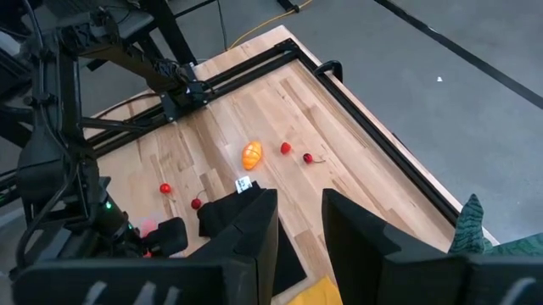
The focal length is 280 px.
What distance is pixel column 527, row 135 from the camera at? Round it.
147 cm.

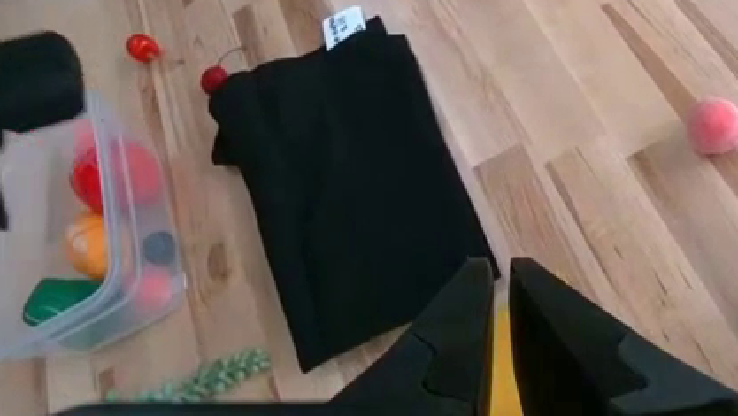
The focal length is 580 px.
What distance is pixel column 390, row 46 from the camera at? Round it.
44 cm.

